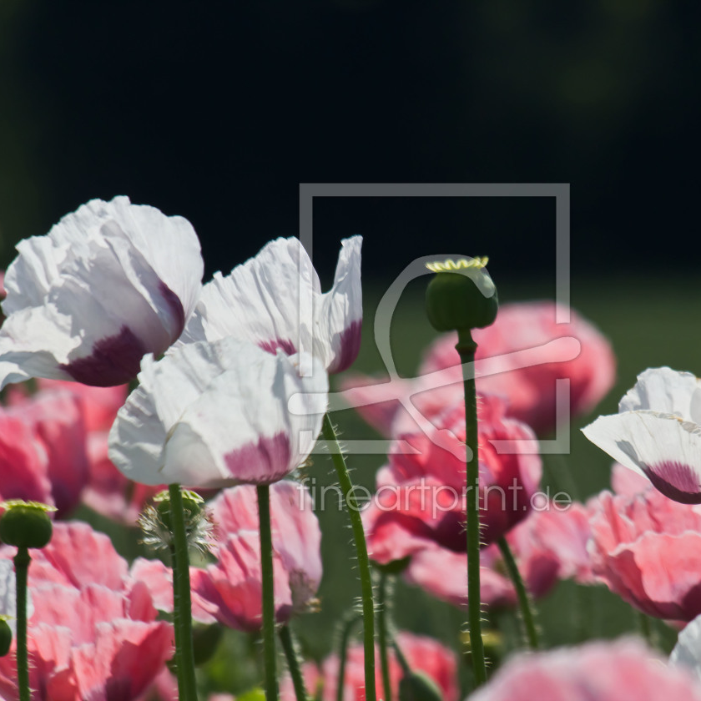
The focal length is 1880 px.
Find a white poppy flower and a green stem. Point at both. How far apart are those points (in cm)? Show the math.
White poppy flower: pixel (95, 298), depth: about 77.6 cm
Green stem: pixel (471, 506), depth: about 74.1 cm
Offset across the image: about 17.6 cm
Depth offset = 77.6 - 74.1 = 3.5 cm
Distance = sqrt(offset across the image^2 + depth offset^2) = sqrt(17.6^2 + 3.5^2) = 17.9 cm
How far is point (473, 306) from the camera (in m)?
0.732
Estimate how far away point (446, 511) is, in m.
0.926
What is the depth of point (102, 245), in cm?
78.5
